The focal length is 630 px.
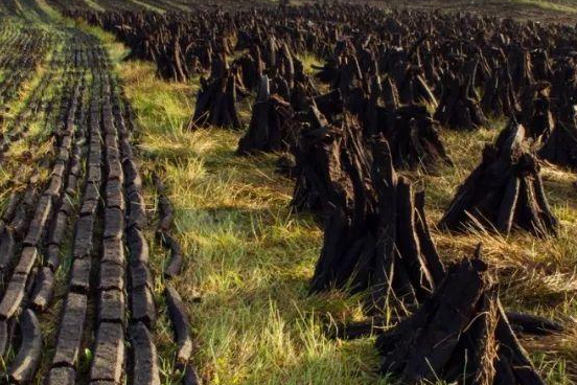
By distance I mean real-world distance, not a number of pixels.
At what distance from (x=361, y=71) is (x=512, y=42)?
22.5 ft

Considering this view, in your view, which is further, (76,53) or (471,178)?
(76,53)

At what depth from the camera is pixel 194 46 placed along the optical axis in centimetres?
1811

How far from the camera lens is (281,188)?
22.0 ft

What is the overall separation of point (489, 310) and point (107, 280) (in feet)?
8.30

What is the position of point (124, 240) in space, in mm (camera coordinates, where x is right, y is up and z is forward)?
(-1345, -393, 5159)

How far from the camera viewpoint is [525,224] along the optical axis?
5143 mm

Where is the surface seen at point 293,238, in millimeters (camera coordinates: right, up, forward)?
(42, -386, 5279)

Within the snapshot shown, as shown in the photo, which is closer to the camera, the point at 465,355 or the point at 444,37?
the point at 465,355

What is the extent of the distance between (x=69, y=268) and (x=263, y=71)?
871 centimetres

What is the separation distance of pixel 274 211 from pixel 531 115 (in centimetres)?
402

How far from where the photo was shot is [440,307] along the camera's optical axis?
3.05m

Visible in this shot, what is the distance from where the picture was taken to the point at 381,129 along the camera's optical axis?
7539 millimetres

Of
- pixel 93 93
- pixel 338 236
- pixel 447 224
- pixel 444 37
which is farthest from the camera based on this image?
pixel 444 37

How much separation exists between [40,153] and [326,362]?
583cm

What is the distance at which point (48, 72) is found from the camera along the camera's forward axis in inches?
626

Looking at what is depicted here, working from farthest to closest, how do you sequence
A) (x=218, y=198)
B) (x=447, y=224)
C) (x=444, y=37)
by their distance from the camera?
1. (x=444, y=37)
2. (x=218, y=198)
3. (x=447, y=224)

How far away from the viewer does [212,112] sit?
33.0ft

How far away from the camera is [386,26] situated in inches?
972

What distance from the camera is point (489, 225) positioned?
5.08 metres

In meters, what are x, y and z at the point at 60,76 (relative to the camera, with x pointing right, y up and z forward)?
(-5.46, 2.76, 15.13)

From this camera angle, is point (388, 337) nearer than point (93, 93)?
Yes

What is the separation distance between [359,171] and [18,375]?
9.21ft
